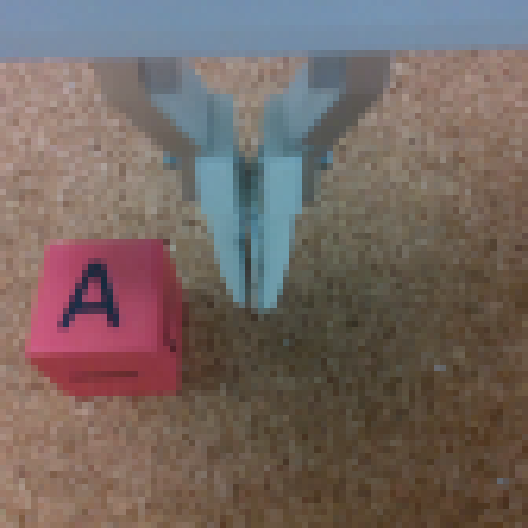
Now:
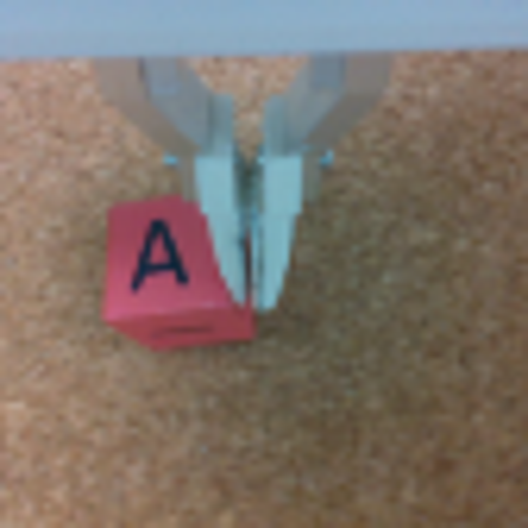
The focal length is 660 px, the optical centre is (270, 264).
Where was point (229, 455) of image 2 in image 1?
out of view
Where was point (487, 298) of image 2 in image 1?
out of view
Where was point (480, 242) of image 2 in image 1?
out of view
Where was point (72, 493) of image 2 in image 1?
out of view
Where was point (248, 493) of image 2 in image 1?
out of view
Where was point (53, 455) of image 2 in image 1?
out of view
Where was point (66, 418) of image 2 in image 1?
out of view
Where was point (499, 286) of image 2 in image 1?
out of view
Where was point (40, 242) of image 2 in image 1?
out of view
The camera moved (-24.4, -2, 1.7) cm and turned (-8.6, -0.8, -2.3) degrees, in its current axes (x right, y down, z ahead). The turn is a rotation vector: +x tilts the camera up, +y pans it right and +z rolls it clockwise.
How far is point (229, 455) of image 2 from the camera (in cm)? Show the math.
In image 1: out of view, so can't triangulate
Depth ≈ 19.7 cm
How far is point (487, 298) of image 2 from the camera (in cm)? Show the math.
In image 1: out of view, so can't triangulate
Depth ≈ 20.8 cm
